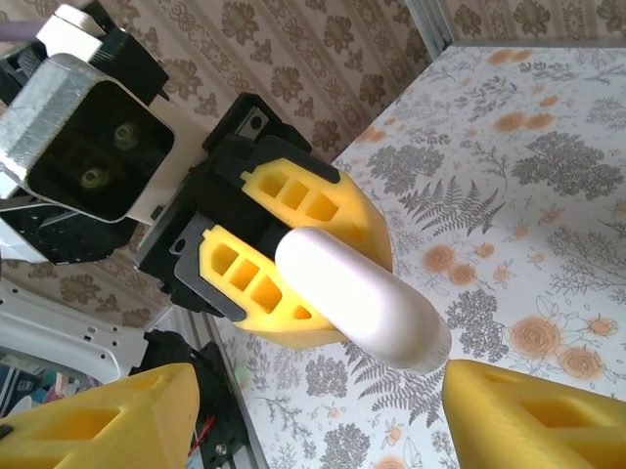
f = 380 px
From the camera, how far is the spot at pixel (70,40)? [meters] Maybe 0.129 meters.
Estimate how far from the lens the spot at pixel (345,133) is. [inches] About 33.1 inches from the camera.
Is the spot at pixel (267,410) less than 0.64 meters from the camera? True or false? true
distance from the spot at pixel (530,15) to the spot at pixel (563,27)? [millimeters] I get 61 millimeters.
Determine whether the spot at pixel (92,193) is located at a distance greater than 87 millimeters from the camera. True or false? true
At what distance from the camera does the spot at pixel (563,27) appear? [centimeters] Its depth is about 59.9 centimeters.
